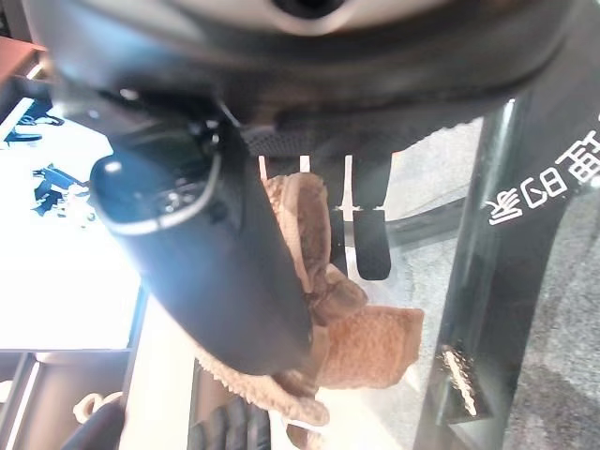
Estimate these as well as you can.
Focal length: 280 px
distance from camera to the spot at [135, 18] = 4.2 centimeters
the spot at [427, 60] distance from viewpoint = 5.2 centimeters
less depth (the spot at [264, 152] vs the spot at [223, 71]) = the spot at [223, 71]
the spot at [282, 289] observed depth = 9.2 centimeters
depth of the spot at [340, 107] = 6.0 centimeters
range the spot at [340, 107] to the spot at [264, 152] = 2.7 centimeters
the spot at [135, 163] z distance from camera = 6.1 centimeters
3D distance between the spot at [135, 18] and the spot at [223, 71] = 1.5 centimeters
